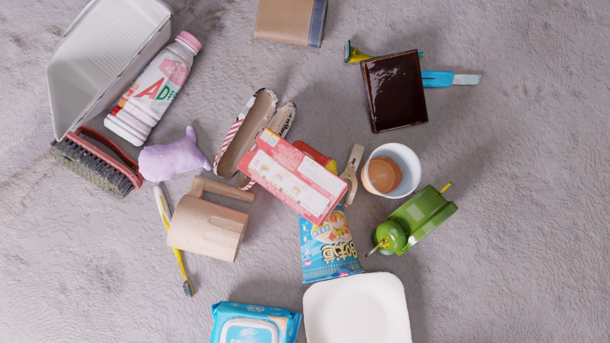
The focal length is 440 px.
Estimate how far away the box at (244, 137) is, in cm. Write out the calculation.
Opposite edges: (272, 91), (217, 176)
Real size across the line of sight: about 16.1 cm
Size in pixels = sqrt((272 - 217)^2 + (176 - 91)^2) = 101 px
Distance = focal length * real size / size in pixels = 440 * 16.1 / 101 = 70.1 cm
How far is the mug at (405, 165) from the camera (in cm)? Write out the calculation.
Opposite edges: (360, 170), (421, 170)
Real size across the line of sight: about 9.3 cm
Size in pixels = 421 - 360 = 61 px
Distance = focal length * real size / size in pixels = 440 * 9.3 / 61 = 67.1 cm
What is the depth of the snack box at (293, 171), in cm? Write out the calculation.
Opposite edges: (251, 146), (335, 207)
Real size across the line of sight: about 15.1 cm
Size in pixels = sqrt((335 - 251)^2 + (207 - 146)^2) = 104 px
Distance = focal length * real size / size in pixels = 440 * 15.1 / 104 = 63.9 cm
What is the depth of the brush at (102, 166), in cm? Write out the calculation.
Opposite edges: (55, 140), (136, 189)
Real size across the line of sight: about 15.1 cm
Size in pixels = sqrt((136 - 55)^2 + (189 - 140)^2) = 95 px
Distance = focal length * real size / size in pixels = 440 * 15.1 / 95 = 69.9 cm
